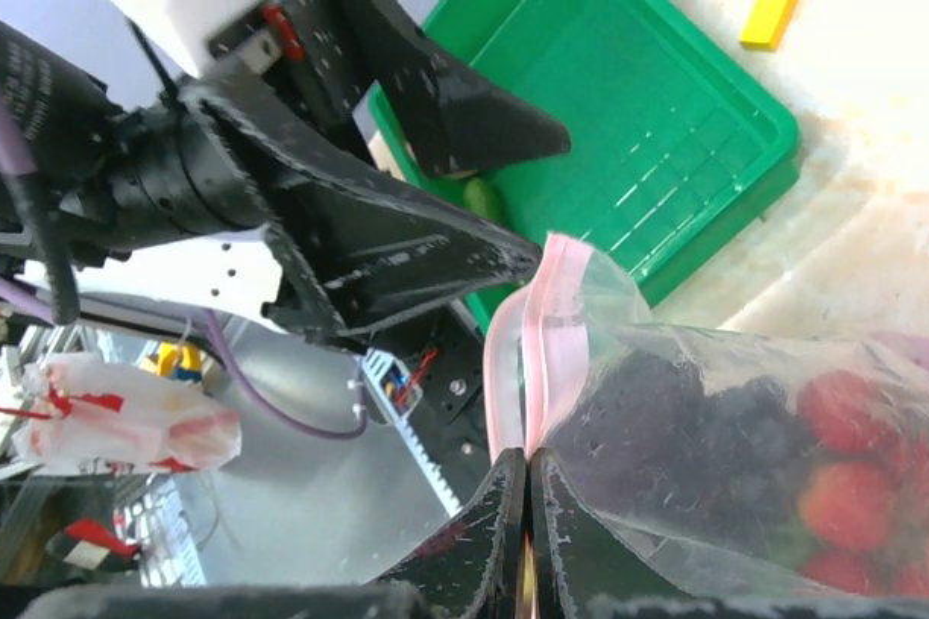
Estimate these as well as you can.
- If air were blown at the bag at (116, 421) from the photo's middle outward, which way would the bag at (116, 421) be pushed, left or right?
- left
- To shove the bag at (116, 421) toward the middle of the image, which side of it do you press on, left or right?
- left
